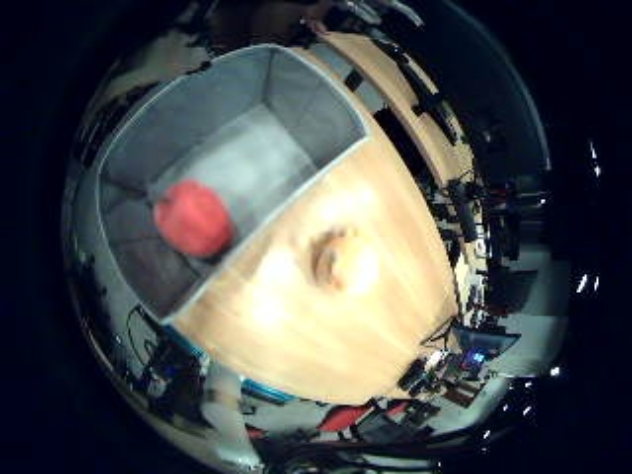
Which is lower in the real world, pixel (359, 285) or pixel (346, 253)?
pixel (346, 253)
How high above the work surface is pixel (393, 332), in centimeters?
about 0.0cm
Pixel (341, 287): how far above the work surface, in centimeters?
about 11.0cm
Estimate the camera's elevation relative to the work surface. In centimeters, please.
about 29.5cm
